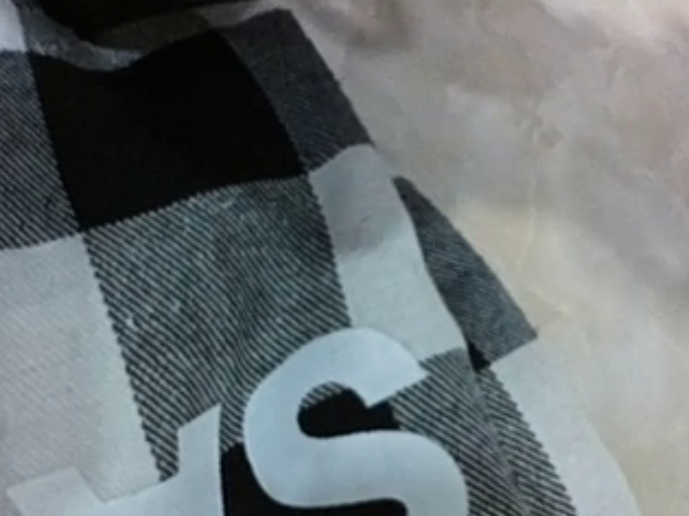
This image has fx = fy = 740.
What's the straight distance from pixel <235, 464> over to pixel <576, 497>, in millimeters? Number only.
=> 57
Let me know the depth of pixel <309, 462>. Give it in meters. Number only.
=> 0.107
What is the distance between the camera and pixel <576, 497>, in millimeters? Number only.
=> 117
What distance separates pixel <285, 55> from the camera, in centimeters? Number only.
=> 14.1
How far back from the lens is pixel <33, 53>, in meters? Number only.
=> 0.122
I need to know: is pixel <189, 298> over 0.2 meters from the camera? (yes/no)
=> no
